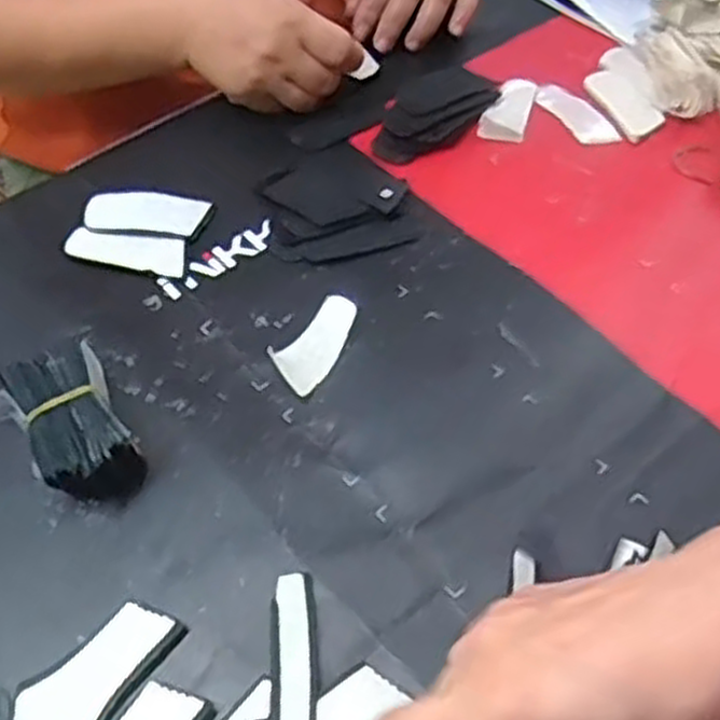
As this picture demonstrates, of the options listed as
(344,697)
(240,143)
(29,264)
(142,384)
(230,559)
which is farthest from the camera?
(240,143)

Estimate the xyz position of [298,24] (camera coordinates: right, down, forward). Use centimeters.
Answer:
(-3.7, -19.9, 51.4)

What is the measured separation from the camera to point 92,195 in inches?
19.95

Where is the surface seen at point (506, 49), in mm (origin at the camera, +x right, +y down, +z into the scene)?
(103, -218, 607)

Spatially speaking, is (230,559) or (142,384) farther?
(142,384)

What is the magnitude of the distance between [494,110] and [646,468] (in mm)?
267

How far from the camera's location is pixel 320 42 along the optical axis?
51.9 centimetres

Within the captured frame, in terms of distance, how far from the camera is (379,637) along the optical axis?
1.178 feet

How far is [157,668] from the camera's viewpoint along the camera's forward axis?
1.143ft

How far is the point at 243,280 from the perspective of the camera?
0.481 m

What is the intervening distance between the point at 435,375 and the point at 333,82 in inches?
8.23

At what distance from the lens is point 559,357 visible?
0.446 m

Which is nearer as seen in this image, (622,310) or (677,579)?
(677,579)

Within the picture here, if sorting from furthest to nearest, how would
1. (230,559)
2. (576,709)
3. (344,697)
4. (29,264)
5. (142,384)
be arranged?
(29,264)
(142,384)
(230,559)
(344,697)
(576,709)

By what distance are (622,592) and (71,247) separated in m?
0.357

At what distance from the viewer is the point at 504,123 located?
1.816ft

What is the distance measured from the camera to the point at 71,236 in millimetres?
494

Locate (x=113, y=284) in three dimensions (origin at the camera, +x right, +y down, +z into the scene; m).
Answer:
(-0.135, -0.042, 0.477)

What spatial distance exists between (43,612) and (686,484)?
0.291m

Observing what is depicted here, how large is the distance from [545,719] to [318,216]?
1.062 ft

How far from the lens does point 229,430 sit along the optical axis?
41.8 cm

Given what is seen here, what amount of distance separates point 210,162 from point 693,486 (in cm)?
32.7
